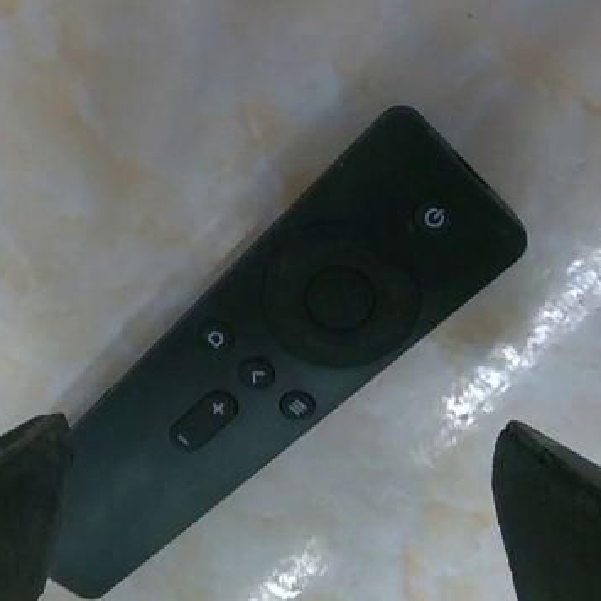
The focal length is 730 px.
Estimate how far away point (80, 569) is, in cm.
19.5
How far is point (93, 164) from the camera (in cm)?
15.4
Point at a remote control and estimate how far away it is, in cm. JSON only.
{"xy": [397, 235], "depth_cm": 14.1}
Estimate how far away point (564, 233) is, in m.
0.149
